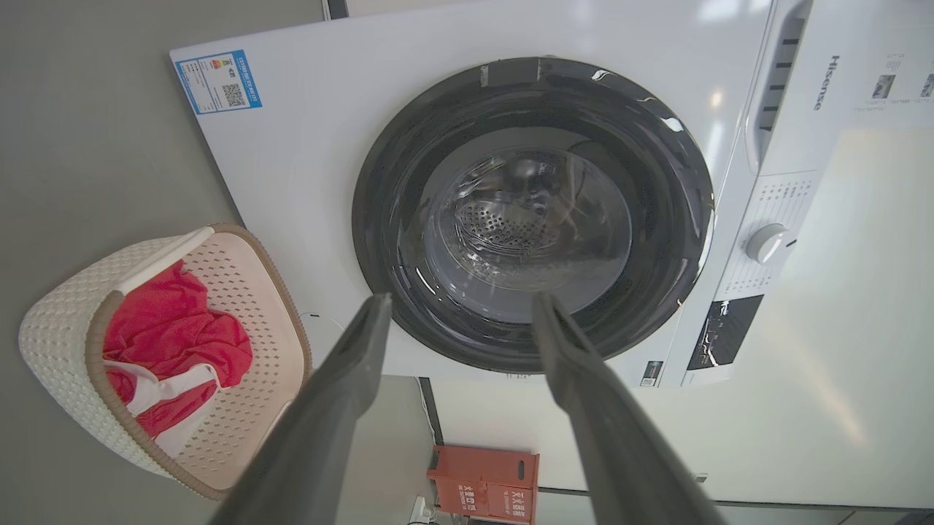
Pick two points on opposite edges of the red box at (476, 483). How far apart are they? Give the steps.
True span ≈ 48.4 cm
Endpoints: (433, 480), (537, 489)
Span in the image = √((537 − 433)² + (489 − 480)²) = 104 px
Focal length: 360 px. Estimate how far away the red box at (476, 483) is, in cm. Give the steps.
Distance from the camera = focal length × true span / span in the image = 360 × 48.4 / 104 = 167.5 cm
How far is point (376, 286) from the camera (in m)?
0.580
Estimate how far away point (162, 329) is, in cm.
43.3
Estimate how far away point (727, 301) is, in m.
0.540
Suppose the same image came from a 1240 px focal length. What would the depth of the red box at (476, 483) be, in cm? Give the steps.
Distance from the camera = focal length × true span / span in the image = 1240 × 48.4 / 104 = 577.1 cm
